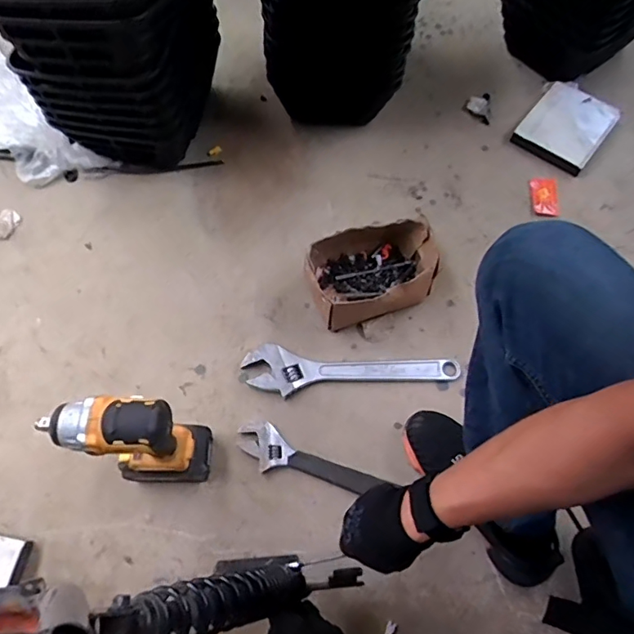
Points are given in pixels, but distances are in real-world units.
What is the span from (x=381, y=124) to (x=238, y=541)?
0.863 meters

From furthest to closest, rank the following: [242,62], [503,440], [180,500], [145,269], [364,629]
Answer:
1. [242,62]
2. [145,269]
3. [180,500]
4. [364,629]
5. [503,440]

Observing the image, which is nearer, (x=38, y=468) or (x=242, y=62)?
(x=38, y=468)

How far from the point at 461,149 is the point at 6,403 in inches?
37.91

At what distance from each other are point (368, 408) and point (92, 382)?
1.494ft

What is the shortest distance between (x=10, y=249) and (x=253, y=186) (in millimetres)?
468

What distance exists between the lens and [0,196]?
3.122 feet

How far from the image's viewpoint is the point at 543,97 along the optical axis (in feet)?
3.576

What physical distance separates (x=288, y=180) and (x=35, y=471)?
67.5 cm

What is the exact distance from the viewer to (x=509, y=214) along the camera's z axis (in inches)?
37.87

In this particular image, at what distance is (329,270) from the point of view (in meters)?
0.885

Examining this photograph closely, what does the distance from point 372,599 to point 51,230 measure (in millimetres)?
838

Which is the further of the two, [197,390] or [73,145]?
[73,145]

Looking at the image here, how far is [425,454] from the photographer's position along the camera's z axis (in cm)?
71.6

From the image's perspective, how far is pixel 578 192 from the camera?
0.980 m

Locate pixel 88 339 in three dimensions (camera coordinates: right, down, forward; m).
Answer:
(-0.393, 0.039, 0.841)

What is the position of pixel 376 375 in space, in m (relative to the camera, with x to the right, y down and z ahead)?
(0.098, 0.097, 0.809)

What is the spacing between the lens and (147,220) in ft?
3.050

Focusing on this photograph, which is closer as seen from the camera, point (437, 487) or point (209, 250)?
point (437, 487)

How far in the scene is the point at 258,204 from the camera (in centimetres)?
96.3

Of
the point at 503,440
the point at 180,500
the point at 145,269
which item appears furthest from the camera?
the point at 145,269

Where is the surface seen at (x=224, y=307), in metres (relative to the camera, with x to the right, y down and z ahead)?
(-0.165, -0.017, 0.868)

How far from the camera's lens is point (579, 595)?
69.5 centimetres
